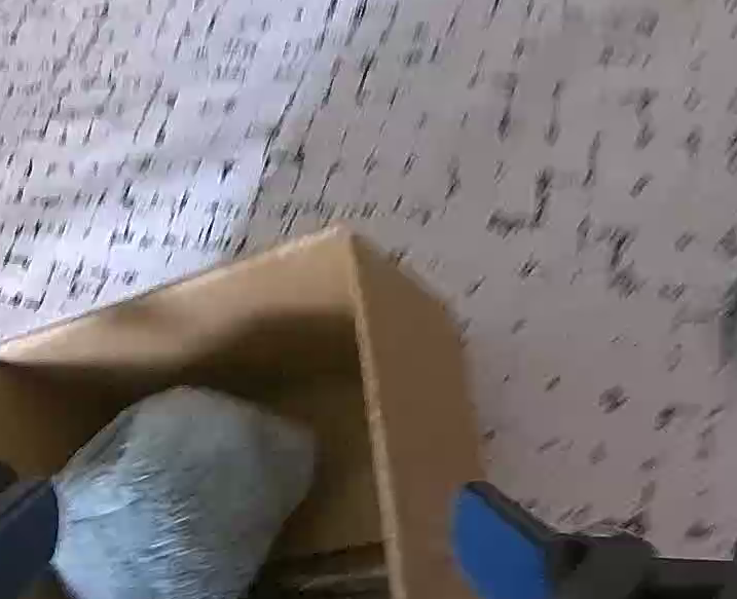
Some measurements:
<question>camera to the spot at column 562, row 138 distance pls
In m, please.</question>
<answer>Roughly 0.320 meters</answer>
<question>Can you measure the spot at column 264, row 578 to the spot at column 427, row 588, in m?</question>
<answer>Roughly 0.106 meters</answer>
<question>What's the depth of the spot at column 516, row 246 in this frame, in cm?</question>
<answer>Roughly 30.9 centimeters</answer>
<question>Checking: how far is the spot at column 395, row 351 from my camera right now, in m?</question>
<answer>Roughly 0.212 meters</answer>
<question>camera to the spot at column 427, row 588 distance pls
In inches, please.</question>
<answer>Roughly 7.2 inches</answer>
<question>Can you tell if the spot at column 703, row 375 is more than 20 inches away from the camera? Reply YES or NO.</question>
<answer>NO</answer>
